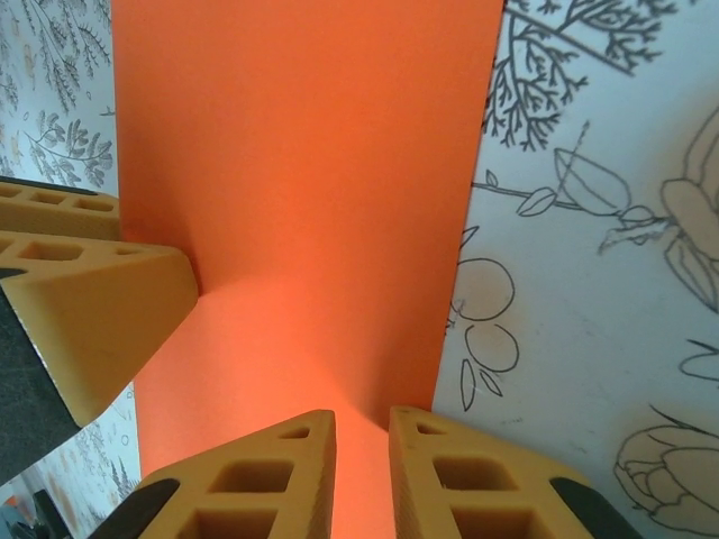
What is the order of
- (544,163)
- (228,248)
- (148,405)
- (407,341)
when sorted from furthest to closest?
(148,405)
(228,248)
(407,341)
(544,163)

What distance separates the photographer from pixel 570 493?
0.060 meters

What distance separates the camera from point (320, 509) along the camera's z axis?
2.69 inches

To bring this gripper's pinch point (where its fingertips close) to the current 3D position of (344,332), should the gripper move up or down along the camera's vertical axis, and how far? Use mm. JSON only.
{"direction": "up", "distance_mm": 20}

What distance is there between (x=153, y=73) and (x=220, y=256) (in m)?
0.048

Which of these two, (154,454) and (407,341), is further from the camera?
(154,454)

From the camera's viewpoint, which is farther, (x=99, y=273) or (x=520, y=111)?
(x=99, y=273)

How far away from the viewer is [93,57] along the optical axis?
15.6 cm

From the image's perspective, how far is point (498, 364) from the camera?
0.075 m

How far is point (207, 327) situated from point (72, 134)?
0.397ft

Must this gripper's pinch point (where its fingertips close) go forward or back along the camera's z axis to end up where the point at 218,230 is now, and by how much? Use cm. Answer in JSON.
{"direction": "forward", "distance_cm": 1.8}

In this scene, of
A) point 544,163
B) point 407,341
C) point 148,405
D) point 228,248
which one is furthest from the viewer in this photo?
point 148,405

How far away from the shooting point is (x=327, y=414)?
86mm

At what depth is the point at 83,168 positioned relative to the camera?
7.25 inches

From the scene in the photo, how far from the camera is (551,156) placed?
0.063 metres

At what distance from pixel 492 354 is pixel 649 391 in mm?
23

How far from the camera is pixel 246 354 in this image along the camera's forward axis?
0.120 m

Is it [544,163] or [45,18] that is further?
[45,18]

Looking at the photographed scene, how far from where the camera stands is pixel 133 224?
0.125 meters

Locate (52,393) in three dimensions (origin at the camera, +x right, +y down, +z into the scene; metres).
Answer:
(-0.061, 0.025, 0.087)

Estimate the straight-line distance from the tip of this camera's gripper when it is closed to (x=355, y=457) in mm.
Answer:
16

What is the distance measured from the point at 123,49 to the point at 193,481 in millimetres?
108

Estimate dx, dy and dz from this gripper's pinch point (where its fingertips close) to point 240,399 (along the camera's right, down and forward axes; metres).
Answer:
(-0.035, 0.004, 0.034)

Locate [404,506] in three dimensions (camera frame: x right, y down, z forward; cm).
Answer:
(0.7, 3.8, 7.0)

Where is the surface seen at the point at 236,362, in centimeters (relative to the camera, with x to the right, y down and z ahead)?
(-3.5, 2.6, 12.3)

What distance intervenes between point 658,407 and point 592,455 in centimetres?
1.3

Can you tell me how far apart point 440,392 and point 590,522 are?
1.34 inches
